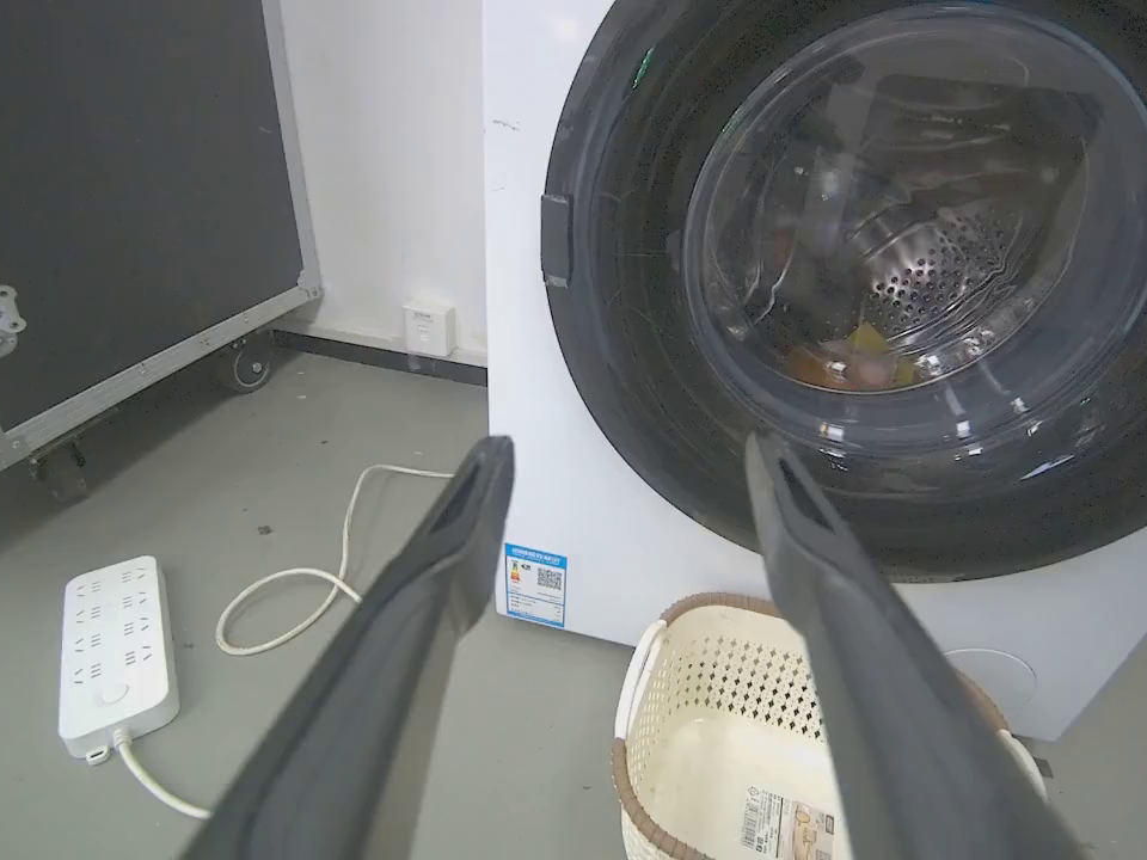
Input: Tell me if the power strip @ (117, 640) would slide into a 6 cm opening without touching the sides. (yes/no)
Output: no
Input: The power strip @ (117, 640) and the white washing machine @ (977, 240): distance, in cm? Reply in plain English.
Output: The power strip @ (117, 640) and the white washing machine @ (977, 240) are 89.9 cm apart.
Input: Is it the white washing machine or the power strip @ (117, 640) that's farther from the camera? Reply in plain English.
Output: Seen from the camera, of the white washing machine and the power strip @ (117, 640) the further one is the power strip.
